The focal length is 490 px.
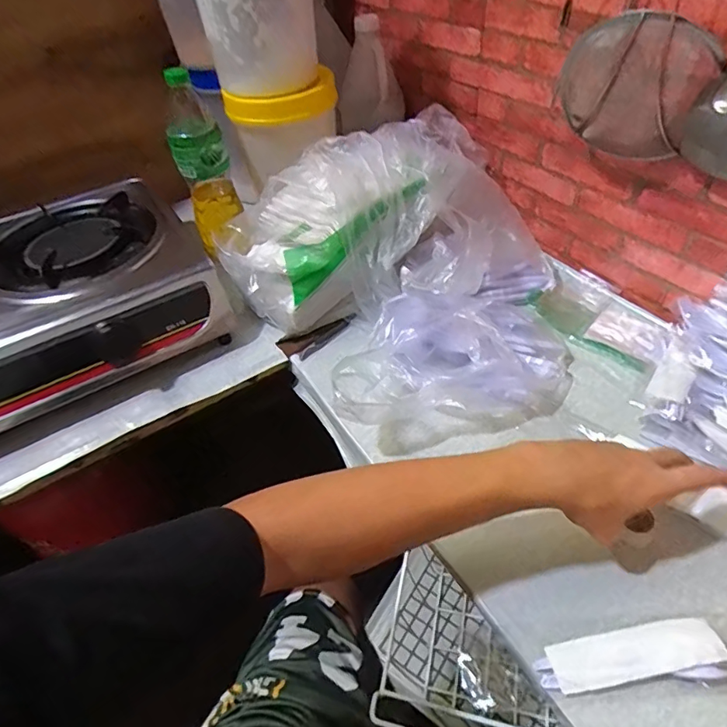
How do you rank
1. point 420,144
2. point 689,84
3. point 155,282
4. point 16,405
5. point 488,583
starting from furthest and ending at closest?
point 420,144
point 155,282
point 16,405
point 689,84
point 488,583

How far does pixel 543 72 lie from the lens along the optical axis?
635 millimetres

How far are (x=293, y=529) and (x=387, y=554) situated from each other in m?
0.080

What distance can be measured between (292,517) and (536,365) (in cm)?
36.7

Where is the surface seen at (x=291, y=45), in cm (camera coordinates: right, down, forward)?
(-9.8, -43.6, 67.1)

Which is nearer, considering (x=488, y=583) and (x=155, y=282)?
(x=488, y=583)

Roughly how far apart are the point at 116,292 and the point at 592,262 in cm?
64.6

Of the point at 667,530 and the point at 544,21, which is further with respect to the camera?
the point at 544,21

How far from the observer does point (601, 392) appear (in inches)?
22.83

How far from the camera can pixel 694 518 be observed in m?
0.461

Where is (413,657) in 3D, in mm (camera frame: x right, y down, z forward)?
(70, 412, 684)

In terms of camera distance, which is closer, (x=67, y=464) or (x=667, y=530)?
(x=667, y=530)

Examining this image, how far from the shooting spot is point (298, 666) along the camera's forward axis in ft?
1.873

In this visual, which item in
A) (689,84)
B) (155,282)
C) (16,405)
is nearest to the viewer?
(689,84)

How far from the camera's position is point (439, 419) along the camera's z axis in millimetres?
561

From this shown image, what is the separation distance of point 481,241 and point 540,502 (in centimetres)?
36.6

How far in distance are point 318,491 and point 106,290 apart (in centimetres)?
41.6

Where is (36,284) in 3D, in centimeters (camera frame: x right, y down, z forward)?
(-40.5, -9.8, 60.6)

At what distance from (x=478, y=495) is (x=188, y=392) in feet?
1.272

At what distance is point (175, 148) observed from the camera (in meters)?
0.687

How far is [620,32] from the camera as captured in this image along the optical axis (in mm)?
467

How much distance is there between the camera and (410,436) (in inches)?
22.10

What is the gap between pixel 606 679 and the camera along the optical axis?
1.245 feet
